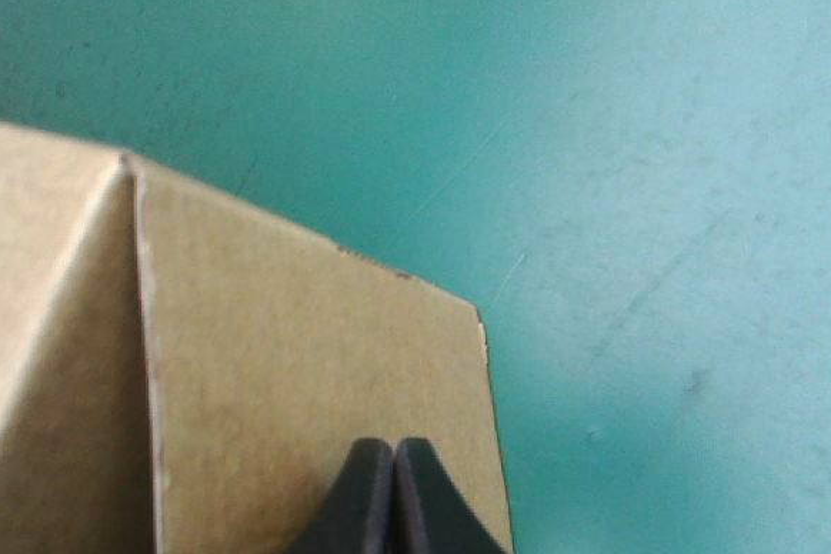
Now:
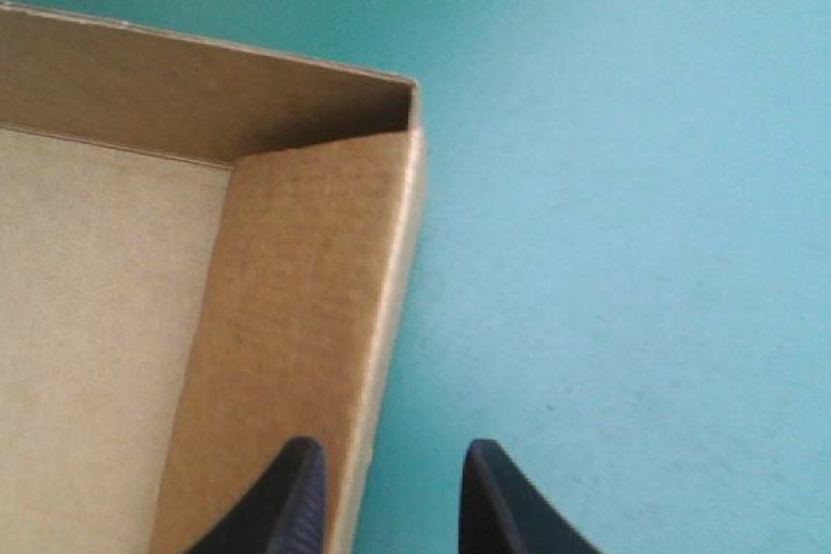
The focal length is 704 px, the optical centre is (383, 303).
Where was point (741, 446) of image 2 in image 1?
[657, 144]
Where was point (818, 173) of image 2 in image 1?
out of view
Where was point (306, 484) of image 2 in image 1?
on the gripper
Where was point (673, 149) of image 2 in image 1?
out of view
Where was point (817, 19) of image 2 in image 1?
out of view
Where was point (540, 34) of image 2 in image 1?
out of view
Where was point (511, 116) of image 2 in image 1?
out of view
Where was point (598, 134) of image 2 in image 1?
out of view
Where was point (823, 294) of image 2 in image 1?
out of view
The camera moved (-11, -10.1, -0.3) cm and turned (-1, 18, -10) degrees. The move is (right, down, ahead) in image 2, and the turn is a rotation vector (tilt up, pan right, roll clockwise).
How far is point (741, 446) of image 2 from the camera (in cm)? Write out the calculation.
In image 1: (657, 144)
Lens distortion: small
With the camera's turn undone = (657, 144) rotated by (1, -18, 10) degrees = (447, 171)
Disparity in x = 447 - 741 = -294 px
Pixels from centre = 447 - 383 = 64 px
Depth = (focal length · move right - pixels from centre · move ahead) / disparity = (704 · (-11) - 64 · (-0.3)) / (-294) = (-7744 - (-19.2)) / (-294) = -7724.8 / (-294) = 26.3 cm
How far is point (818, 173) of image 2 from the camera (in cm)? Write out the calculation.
In image 1: out of view, so can't triangulate
Depth by eye ≈ 27.3 cm
